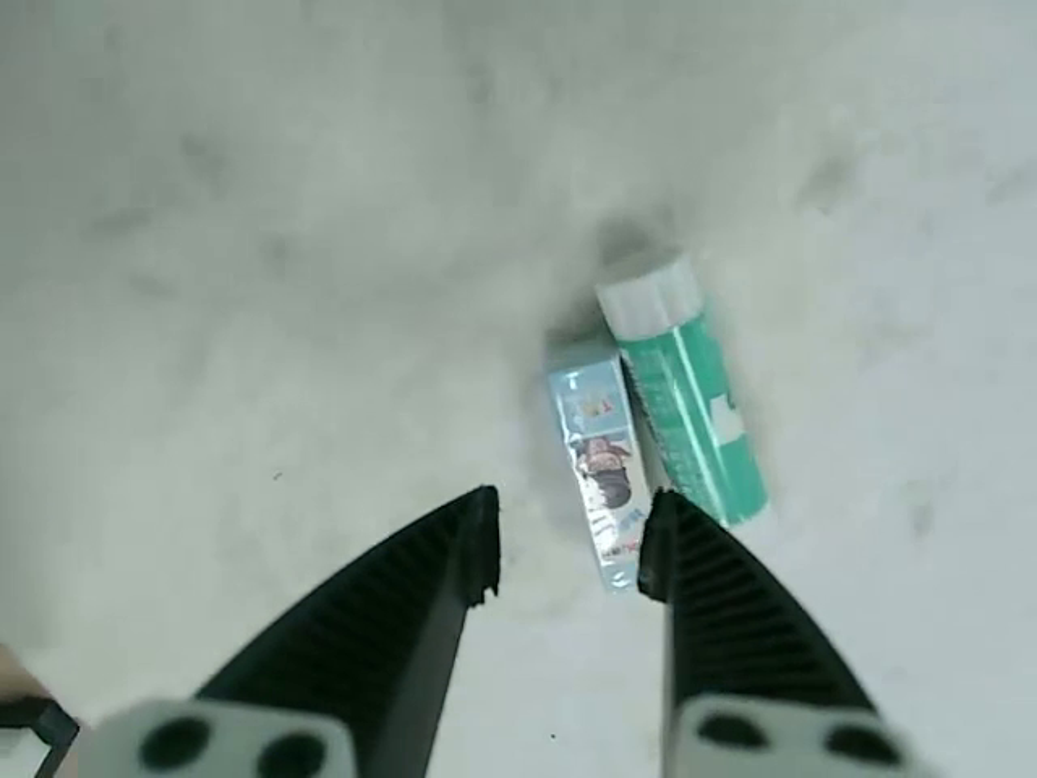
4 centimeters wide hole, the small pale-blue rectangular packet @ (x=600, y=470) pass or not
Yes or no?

yes

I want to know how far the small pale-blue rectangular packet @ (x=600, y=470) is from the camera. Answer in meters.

0.162

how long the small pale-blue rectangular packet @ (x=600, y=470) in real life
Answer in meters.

0.059

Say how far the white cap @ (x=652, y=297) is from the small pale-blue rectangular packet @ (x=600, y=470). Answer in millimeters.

40

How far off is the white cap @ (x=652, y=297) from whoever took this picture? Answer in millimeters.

148

